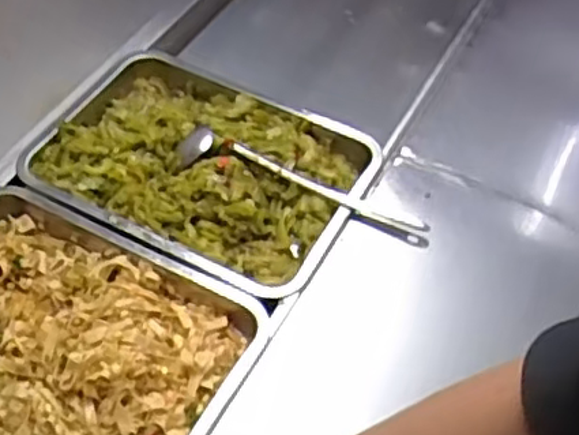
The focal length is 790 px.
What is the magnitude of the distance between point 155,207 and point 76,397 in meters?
0.249

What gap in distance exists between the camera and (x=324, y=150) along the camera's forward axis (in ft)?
3.086

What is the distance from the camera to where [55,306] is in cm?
73.5

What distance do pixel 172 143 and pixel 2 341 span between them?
12.09 inches

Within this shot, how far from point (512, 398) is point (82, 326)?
0.426 m

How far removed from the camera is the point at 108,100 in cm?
97.9

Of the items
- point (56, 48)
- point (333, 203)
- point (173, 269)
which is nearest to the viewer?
point (173, 269)

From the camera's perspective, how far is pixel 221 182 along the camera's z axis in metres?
0.855

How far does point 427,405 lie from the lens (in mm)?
457

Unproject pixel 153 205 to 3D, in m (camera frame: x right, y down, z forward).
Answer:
(-0.150, -0.013, 0.858)

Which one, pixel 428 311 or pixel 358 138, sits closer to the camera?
pixel 428 311

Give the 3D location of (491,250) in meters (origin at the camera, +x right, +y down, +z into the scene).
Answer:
(0.221, 0.037, 0.872)

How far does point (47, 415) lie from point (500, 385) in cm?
40.6

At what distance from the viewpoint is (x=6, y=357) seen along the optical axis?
71.3 centimetres

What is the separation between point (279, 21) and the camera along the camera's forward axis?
1320 mm

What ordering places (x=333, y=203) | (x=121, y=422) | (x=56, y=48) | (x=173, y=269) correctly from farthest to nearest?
(x=56, y=48) > (x=333, y=203) > (x=173, y=269) > (x=121, y=422)

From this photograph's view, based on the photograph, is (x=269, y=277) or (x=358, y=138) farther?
(x=358, y=138)

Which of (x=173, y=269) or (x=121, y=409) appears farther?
(x=173, y=269)

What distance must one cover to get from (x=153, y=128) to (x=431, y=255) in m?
0.351

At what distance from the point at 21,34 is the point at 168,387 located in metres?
0.606

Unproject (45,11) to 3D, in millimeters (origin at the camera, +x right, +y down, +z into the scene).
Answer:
(-336, -283, 1088)

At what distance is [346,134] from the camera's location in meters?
0.967

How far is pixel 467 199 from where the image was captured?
0.901 m
